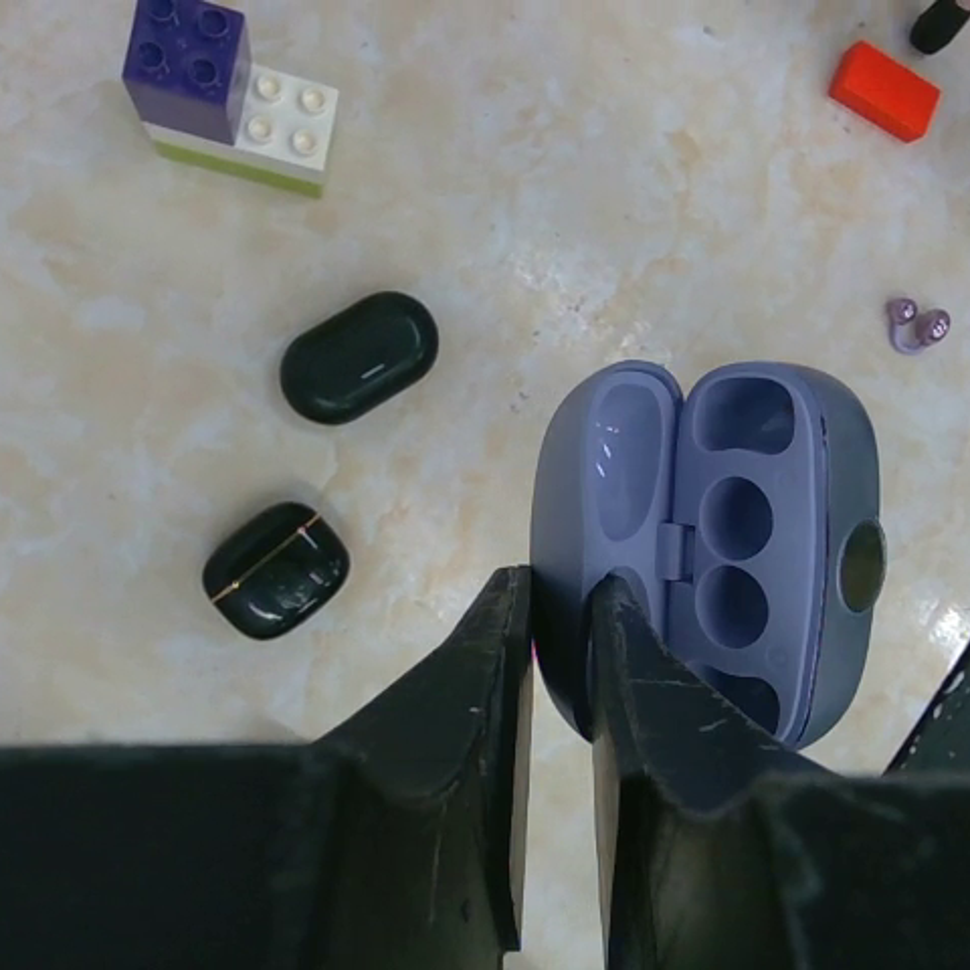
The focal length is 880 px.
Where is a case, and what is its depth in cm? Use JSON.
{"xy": [706, 494], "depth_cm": 13.6}
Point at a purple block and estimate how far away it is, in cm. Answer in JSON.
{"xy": [182, 75], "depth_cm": 27.5}
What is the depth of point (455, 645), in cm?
10.7
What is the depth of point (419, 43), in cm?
37.0
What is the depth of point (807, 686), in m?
0.128
